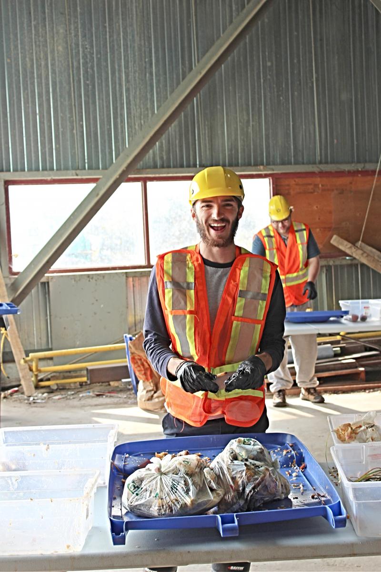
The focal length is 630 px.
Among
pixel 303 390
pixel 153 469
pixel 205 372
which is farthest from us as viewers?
pixel 303 390

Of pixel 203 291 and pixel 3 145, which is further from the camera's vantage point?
pixel 3 145

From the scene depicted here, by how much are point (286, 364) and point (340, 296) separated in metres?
3.14

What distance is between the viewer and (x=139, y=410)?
7.42 m

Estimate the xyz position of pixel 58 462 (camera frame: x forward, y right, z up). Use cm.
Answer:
(229, -48, -64)

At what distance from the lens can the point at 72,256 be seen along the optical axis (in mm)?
9391

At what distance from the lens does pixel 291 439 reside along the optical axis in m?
2.32

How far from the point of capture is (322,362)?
328 inches

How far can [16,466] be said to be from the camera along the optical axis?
2238mm

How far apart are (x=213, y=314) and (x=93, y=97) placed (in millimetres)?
7197

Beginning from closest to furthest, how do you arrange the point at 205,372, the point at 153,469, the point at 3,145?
the point at 153,469, the point at 205,372, the point at 3,145

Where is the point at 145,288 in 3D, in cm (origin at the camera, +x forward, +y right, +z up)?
(960, -69, -4)

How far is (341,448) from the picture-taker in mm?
2135

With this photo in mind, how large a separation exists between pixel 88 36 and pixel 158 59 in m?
1.06

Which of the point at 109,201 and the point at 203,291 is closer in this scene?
the point at 203,291

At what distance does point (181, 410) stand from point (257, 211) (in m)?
7.49

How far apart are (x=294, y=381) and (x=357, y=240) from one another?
3.03m

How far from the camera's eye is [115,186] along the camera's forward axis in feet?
26.6

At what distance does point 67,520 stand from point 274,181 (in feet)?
28.2

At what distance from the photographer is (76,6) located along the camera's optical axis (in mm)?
9180

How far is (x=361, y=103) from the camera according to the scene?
10.1 metres

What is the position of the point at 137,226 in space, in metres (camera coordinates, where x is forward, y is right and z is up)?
(9.55, -0.81, 0.90)

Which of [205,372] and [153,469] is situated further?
[205,372]
